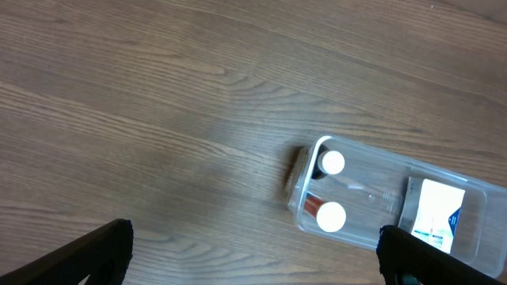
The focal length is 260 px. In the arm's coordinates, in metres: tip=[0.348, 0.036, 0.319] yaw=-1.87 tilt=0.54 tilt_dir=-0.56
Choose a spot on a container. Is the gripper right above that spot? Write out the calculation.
Container: pixel (361, 182)
Going straight down, the gripper lands at: (224, 176)
Error right in the picture: about 0.238 m
Error up in the picture: about -0.010 m
Picture right, in the arm's axes = (cos(yaw), sin(yaw)) = (cos(-1.87), sin(-1.87)) = (-0.295, -0.956)
Picture up, in the arm's axes = (-sin(yaw), cos(yaw)) = (0.956, -0.295)
Move = error right * picture right + error up * picture up = 0.238 * (-0.295, -0.956) + (-0.010) * (0.956, -0.295) = (-0.080, -0.225) m
Target = tip + move = (0.348, 0.036) + (-0.080, -0.225) = (0.268, -0.189) m
Length of the move = sqrt((-0.080)^2 + (-0.225)^2) = 0.239 m
Lined up (within 0.02 m)? 0.239 >= 0.02, so no
